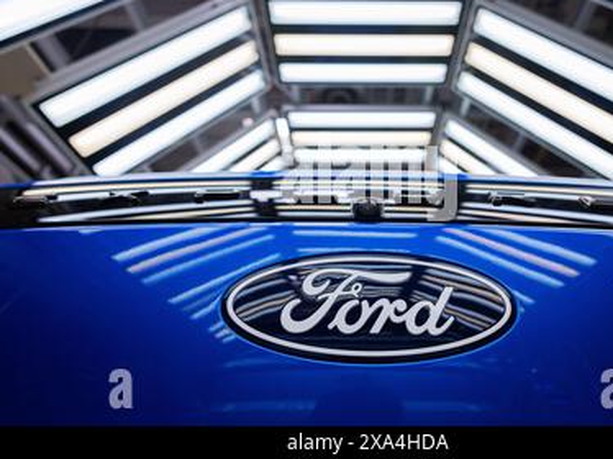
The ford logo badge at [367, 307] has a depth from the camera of 57.7cm.
